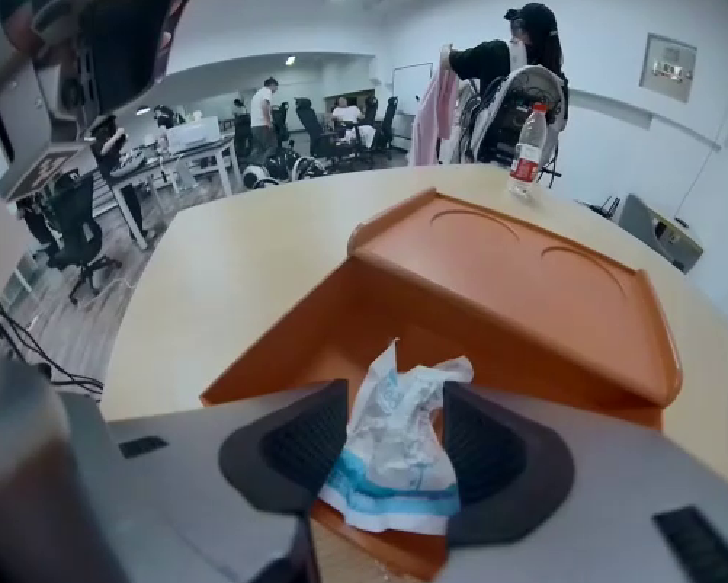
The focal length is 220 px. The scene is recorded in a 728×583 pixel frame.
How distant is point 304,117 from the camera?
7.478 ft

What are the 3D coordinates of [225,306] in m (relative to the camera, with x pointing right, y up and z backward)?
(-0.143, -0.016, -0.213)

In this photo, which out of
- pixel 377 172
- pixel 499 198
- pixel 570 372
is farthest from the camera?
pixel 377 172

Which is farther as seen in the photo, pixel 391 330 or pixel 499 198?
pixel 499 198

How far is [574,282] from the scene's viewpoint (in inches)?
4.71

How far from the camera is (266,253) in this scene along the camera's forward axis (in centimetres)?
27.8

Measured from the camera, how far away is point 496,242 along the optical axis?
158mm

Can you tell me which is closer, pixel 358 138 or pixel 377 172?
pixel 377 172

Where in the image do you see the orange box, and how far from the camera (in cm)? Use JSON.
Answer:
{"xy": [503, 275], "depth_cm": 13.2}

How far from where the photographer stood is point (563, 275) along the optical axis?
0.412 feet

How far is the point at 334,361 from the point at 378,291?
6.4 cm

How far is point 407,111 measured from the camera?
10.416 ft

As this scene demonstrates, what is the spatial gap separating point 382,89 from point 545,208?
4888 millimetres

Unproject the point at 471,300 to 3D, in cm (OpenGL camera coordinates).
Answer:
(6.4, -0.6, -12.1)

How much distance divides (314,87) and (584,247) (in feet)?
18.45

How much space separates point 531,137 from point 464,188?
0.670ft

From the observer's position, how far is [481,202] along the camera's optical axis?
401 mm

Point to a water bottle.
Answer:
(529,144)

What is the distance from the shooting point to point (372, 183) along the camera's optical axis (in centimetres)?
46.9
